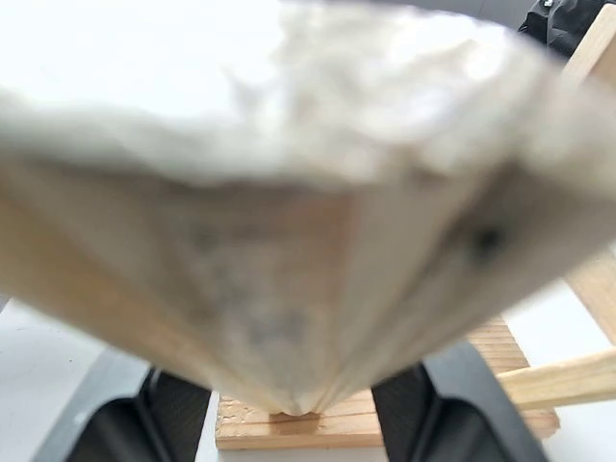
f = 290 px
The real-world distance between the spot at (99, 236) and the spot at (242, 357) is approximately 3.6 cm.
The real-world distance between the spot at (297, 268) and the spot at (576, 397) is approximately 14.0 cm.
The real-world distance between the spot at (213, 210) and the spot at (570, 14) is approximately 106.6 cm.
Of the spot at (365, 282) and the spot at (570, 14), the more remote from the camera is the spot at (570, 14).
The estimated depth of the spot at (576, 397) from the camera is 11.3 cm.
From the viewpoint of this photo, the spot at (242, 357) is 6.2 cm away.
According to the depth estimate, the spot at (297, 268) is 4.5 cm from the camera.
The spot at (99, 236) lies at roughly 4.3 cm from the camera.
